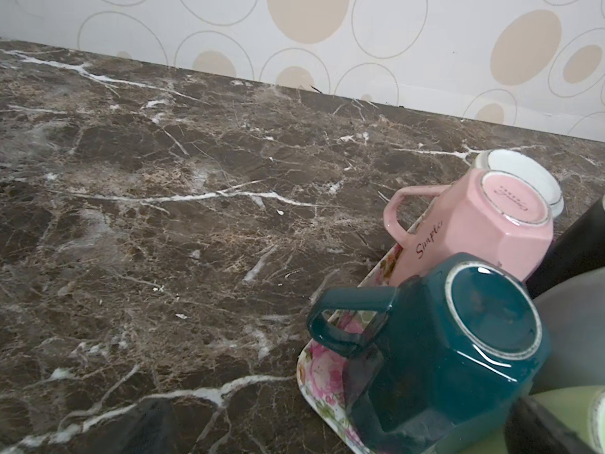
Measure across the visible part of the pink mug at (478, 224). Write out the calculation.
Real size ≈ 13.2 cm
Edges: (386, 229), (552, 221)
Apparent size = √((552 - 386)² + (229 - 221)²) = 166 px
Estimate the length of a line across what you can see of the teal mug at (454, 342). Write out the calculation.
Real size ≈ 12.1 cm
Edges: (343, 393), (534, 306)
Apparent size = √((534 - 343)² + (393 - 306)²) = 210 px
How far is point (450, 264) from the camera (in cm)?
16.9
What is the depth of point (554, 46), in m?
0.52
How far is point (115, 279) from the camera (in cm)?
24.4
